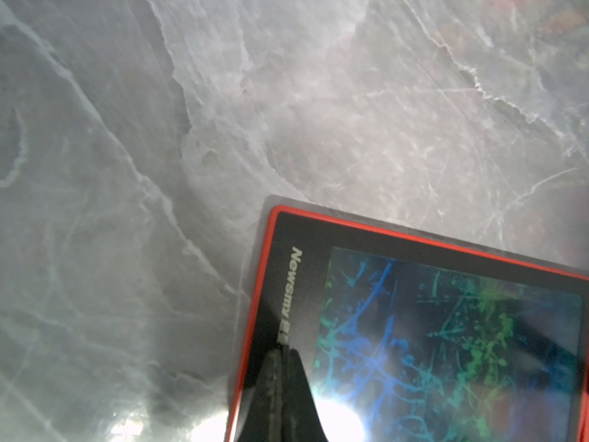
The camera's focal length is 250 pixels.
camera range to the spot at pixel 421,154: 120 mm
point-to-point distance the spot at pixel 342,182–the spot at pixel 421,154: 44 mm
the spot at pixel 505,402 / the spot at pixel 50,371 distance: 201 mm
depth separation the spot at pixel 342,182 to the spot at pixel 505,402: 21 mm
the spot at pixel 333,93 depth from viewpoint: 107 mm
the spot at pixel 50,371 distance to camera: 80 mm
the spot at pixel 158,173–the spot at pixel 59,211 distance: 33 mm
